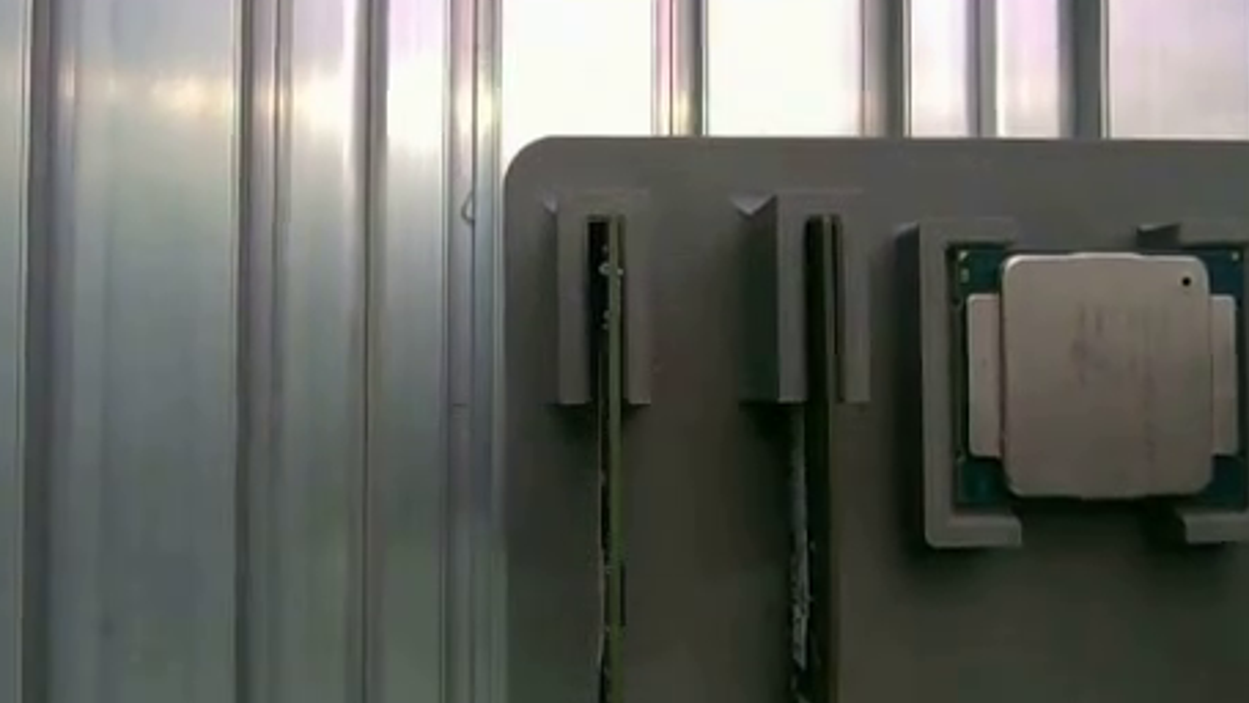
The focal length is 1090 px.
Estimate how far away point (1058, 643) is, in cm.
20.0
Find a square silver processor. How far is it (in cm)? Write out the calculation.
Location: (1107, 355)
Endpoints: (1109, 254), (1109, 498)
Size in pixels = 498 - 254 = 244 px
True size ~ 4.3 cm
Depth = focal length * true size / size in pixels = 1090 * 4.3 / 244 = 19.2 cm
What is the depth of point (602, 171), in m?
0.20
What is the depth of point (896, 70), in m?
0.21
